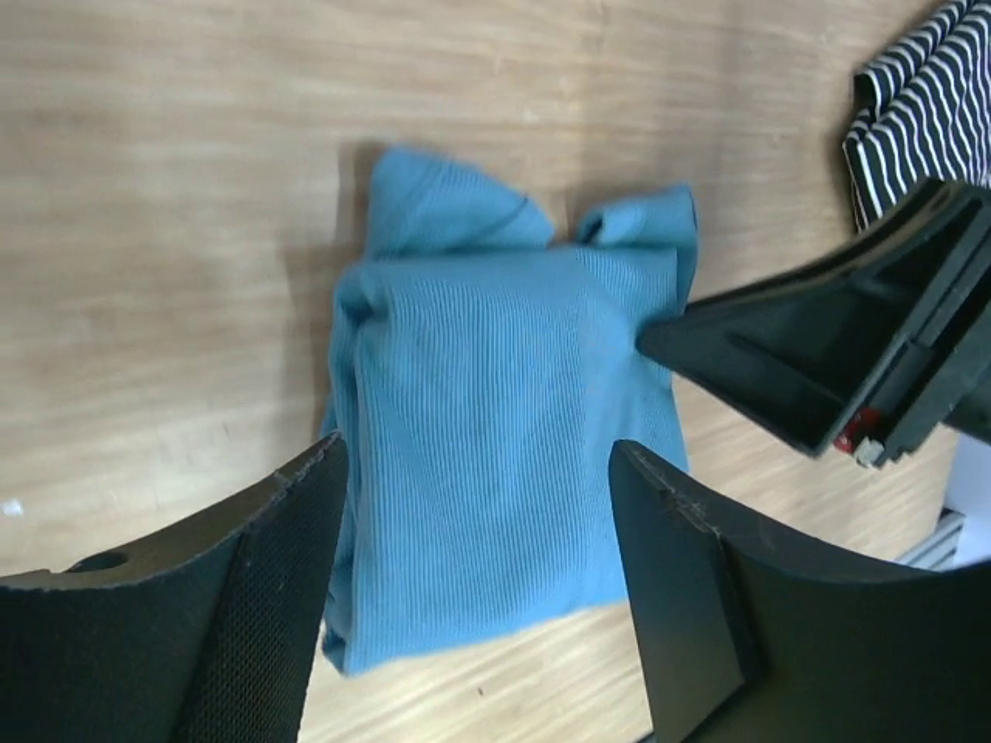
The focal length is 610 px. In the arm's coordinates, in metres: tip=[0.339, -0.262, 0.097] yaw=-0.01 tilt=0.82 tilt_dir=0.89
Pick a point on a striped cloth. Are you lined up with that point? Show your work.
Striped cloth: at (923, 123)
Spot straight below the gripper: (398, 400)
Offset right in the image ≈ 0.323 m
Offset up in the image ≈ 0.105 m
Image right, in the arm's axes = (cos(yaw), sin(yaw)) = (cos(-0.01), sin(-0.01)) = (1.000, -0.010)
Image up, in the arm's axes = (-sin(yaw), cos(yaw)) = (0.010, 1.000)
Move = offset right * image right + offset up * image up = 0.323 * (1.000, -0.010) + 0.105 * (0.010, 1.000) = (0.324, 0.102) m
Goal = tip + move = (0.339, -0.262) + (0.324, 0.102) = (0.663, -0.160) m
Distance to move = sqrt(0.324^2 + 0.102^2) = 0.340 m
Lined up (within 0.02 m)? 0.340 >= 0.02, so no
